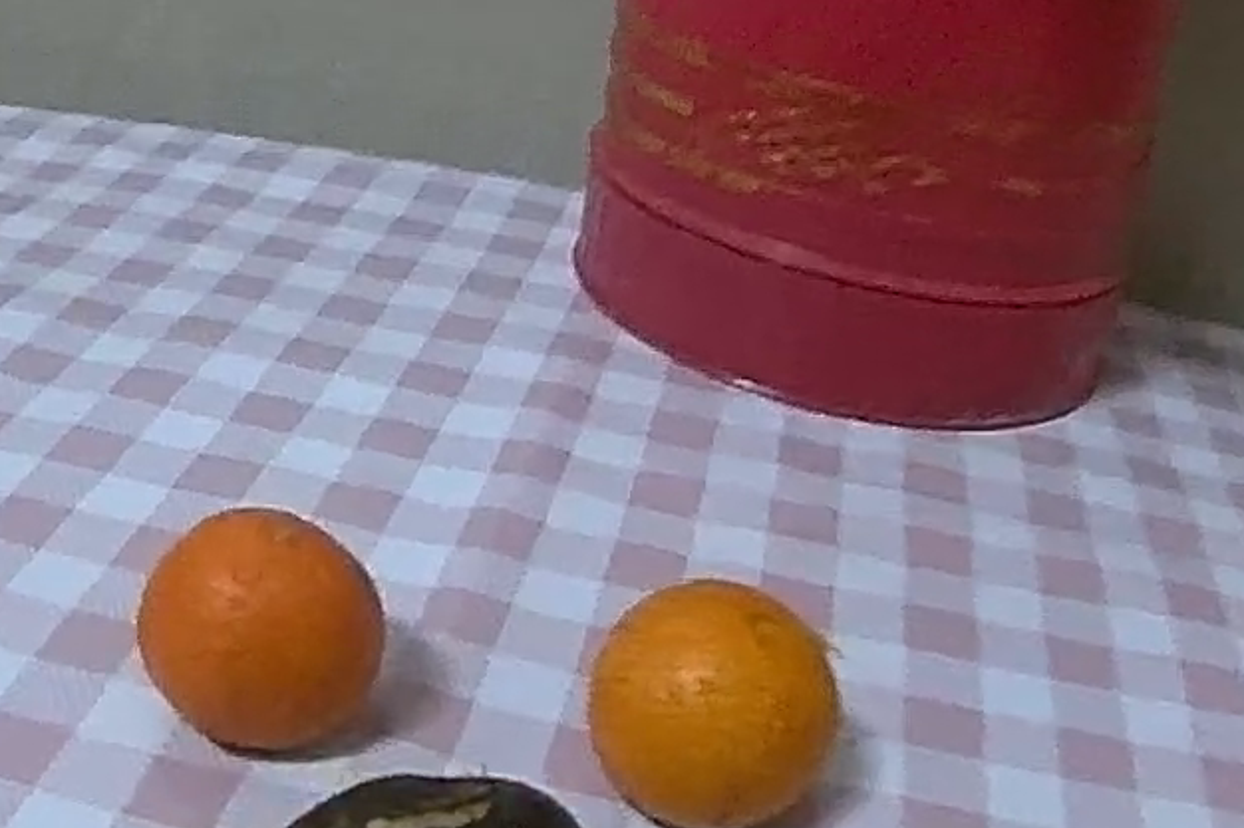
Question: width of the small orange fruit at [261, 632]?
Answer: 3.8 cm or so.

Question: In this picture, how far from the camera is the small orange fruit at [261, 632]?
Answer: Depth: 21.6 cm.

